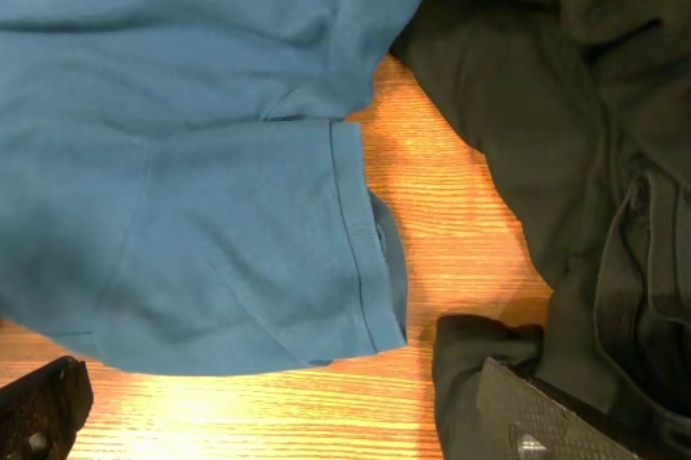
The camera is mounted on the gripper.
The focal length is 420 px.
Prompt: So in this shot, is the dark garment at (576, 160) right or left of the sleeve hem at (367, 252)?
Response: Right

Prompt: vertically in the picture, does the dark garment at (576, 160) go down or up to reach the sleeve hem at (367, 252)?
Response: Down

